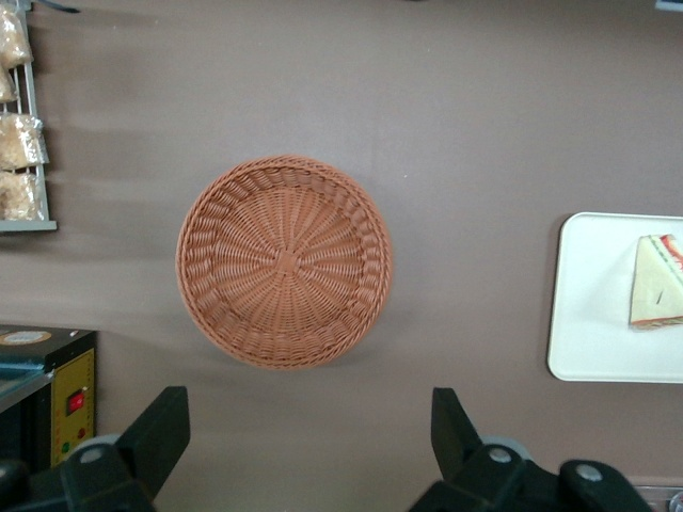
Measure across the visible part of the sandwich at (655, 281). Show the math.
True size ≈ 14.3 cm
Opposite edges: (655, 235), (655, 326)
Size in pixels = 326 - 235 = 91 px
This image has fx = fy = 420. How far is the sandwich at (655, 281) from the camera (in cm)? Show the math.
Distance = focal length × true size / size in pixels = 420 × 14.3 / 91 = 66.0 cm
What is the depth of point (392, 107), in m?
0.60
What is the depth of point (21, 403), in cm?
47.4
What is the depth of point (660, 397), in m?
0.67
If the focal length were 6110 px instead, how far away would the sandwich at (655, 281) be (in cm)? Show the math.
Distance = focal length × true size / size in pixels = 6110 × 14.3 / 91 = 960.1 cm
